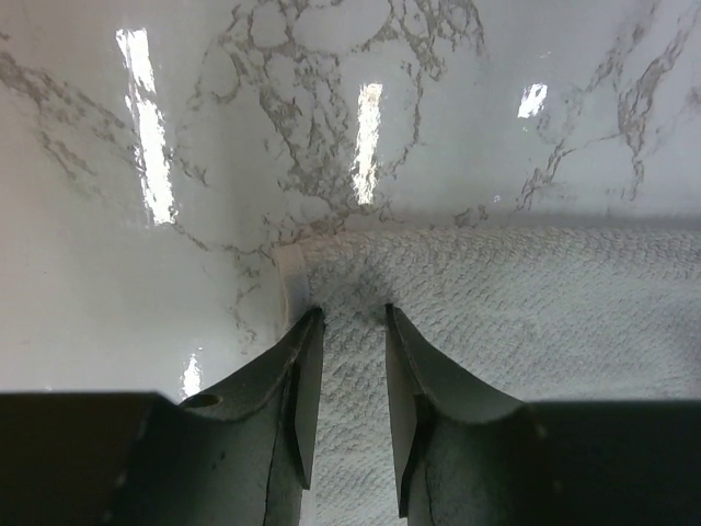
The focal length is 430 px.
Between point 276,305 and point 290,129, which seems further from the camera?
point 276,305

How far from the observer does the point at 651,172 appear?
5.92 inches

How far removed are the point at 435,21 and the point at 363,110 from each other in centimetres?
2.8

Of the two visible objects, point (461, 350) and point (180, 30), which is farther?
point (461, 350)

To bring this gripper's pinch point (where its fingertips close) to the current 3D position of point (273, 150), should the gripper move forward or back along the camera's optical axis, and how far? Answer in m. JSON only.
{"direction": "back", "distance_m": 0.033}

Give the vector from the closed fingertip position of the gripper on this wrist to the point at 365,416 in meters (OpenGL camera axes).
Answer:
(0.005, -0.046, -0.033)

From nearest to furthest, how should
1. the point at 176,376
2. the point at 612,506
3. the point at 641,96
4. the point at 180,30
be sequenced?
the point at 612,506 < the point at 180,30 < the point at 641,96 < the point at 176,376

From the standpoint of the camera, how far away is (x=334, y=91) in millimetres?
112

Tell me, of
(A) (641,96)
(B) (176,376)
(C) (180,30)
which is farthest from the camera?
(B) (176,376)

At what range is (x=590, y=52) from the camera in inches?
4.77

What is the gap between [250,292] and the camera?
14.1cm

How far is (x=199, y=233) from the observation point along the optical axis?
126 millimetres

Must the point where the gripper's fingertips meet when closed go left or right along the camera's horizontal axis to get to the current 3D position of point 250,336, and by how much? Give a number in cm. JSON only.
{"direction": "left", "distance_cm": 3.6}

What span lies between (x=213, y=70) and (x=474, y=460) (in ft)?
0.329

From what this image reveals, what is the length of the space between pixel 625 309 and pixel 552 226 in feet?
0.196

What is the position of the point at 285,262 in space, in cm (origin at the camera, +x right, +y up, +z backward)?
(-2.2, 0.1, -13.4)

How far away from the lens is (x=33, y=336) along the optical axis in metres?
0.132

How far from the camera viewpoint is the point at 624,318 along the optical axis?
183 millimetres

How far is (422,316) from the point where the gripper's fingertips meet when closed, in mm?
26

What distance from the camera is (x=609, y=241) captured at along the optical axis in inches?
6.20

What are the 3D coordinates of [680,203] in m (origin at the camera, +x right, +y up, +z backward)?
(0.123, 0.023, -0.162)

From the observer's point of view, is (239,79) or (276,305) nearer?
(239,79)

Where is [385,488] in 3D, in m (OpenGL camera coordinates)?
(0.014, -0.114, -0.217)

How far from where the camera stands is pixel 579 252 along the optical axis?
0.157 meters

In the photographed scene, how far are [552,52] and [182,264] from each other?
0.123 meters

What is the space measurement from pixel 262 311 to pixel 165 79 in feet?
0.250
